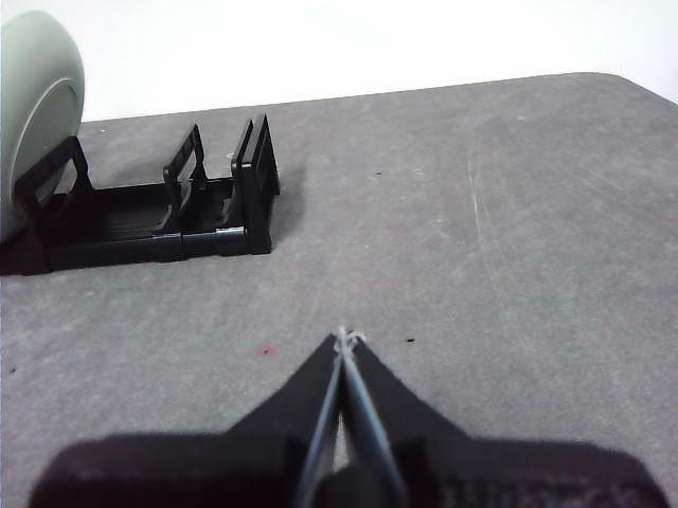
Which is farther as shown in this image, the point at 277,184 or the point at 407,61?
the point at 407,61

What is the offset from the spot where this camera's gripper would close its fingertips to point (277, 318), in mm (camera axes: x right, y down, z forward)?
(-47, 18, 186)

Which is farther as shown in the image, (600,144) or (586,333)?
(600,144)

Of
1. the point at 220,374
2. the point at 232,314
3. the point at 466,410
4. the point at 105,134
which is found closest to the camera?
the point at 466,410

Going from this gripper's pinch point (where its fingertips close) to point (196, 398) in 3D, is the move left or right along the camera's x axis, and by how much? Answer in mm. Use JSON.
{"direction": "left", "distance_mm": 84}

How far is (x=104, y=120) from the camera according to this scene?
0.728 metres

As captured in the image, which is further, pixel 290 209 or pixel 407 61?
pixel 407 61

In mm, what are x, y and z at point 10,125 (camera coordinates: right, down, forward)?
(-225, -85, 319)

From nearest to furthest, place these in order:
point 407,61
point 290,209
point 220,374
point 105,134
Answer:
point 220,374 < point 290,209 < point 105,134 < point 407,61

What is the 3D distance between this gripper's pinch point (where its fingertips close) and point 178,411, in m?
0.169

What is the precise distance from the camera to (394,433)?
0.080m

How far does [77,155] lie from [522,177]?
419 millimetres

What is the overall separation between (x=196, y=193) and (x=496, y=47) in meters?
0.507

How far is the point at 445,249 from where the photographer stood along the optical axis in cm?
37.2

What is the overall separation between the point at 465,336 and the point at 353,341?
7.25 inches

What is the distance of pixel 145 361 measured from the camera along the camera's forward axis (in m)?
0.295

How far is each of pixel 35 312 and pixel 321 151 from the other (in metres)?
0.331

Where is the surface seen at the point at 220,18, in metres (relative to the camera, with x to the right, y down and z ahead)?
(-0.177, -0.328, 0.672)

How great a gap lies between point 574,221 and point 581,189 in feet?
0.193

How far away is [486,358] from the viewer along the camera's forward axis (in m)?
0.276

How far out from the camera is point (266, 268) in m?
0.371

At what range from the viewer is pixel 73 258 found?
0.385 metres

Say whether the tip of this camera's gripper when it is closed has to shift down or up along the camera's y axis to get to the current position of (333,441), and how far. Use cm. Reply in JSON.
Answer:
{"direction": "down", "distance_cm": 2.0}

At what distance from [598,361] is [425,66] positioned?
56.3cm

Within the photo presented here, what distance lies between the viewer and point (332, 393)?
10.1 cm

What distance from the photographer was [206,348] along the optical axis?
0.300 meters

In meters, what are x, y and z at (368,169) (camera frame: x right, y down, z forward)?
(0.022, -0.088, 0.509)
